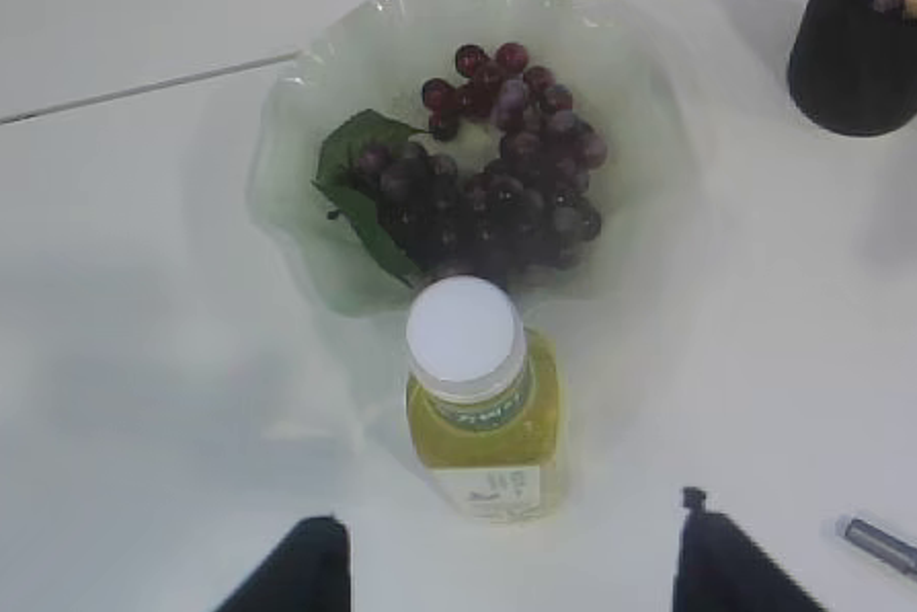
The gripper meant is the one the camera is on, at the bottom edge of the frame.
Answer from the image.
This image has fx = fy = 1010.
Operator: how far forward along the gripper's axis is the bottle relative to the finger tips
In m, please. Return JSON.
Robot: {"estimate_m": 0.203}
